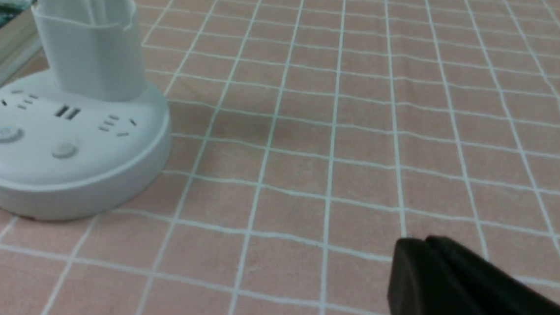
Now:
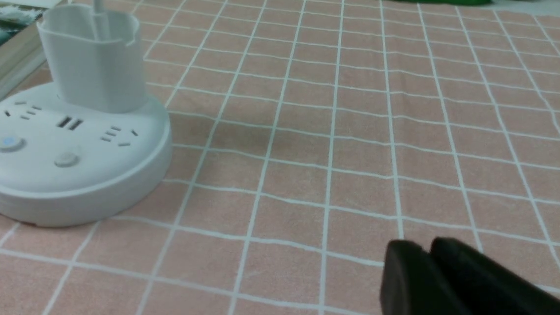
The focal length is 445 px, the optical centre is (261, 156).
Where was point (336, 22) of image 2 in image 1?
[339, 5]
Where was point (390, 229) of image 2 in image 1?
[392, 221]
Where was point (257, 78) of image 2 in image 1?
[258, 64]
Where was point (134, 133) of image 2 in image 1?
[133, 122]
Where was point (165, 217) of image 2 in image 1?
[165, 210]
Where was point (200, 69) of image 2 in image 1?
[199, 54]
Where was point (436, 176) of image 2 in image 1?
[439, 166]
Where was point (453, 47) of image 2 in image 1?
[458, 30]
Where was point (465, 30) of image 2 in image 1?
[471, 12]
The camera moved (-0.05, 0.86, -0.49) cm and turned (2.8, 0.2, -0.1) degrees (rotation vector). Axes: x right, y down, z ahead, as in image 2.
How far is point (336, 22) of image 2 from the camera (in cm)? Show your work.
In image 1: (339, 5)
Lens distortion: small
With the camera's turn undone = (339, 5) rotated by (-2.8, -0.2, 0.1) degrees = (336, 29)
Shift in y = 29 - 22 = 7 px, too small to triangulate
Depth by eye ≈ 54.4 cm
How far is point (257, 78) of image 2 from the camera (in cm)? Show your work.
In image 1: (258, 64)
Lens distortion: small
With the camera's turn undone = (258, 64) rotated by (-2.8, -0.2, 0.1) degrees = (257, 86)
Shift in y = 86 - 78 = 8 px, too small to triangulate
Depth by eye ≈ 43.8 cm
